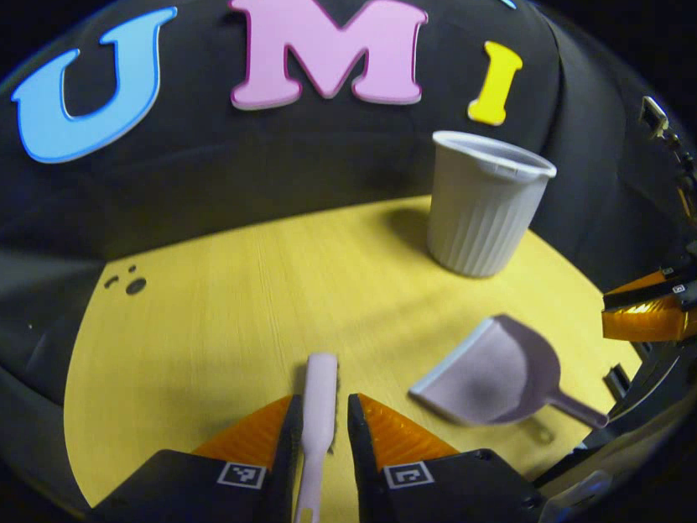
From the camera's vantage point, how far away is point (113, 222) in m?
0.367

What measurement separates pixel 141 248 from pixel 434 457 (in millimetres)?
610

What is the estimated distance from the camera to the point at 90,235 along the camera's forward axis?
354 millimetres

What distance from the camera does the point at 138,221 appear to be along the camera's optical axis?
0.393 m

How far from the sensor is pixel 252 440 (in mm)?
78

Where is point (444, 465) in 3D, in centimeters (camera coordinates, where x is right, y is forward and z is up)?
(3.4, 5.9, -7.3)

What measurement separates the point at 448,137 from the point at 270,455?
0.449m

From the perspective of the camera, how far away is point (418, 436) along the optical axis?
0.085m

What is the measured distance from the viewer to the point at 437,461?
6.2 cm

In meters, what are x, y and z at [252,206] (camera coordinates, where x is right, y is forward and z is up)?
(-0.176, 0.469, 0.120)

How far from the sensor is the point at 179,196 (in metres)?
0.395

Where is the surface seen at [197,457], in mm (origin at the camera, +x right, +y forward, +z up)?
(-48, 54, -73)

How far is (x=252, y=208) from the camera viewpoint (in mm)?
473

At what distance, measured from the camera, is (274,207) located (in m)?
0.486
